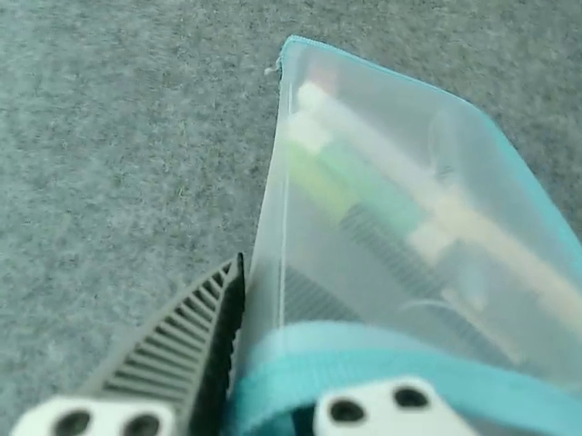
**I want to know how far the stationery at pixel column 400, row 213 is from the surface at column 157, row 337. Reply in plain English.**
About 12.6 centimeters apart.

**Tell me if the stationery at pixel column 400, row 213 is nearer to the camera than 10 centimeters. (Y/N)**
N.

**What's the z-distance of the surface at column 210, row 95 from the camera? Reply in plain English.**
It's about 20.3 centimeters away.

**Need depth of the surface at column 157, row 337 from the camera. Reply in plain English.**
Approximately 9.2 centimeters.

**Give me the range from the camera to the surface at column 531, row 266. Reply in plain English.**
I'd say 18.8 centimeters.

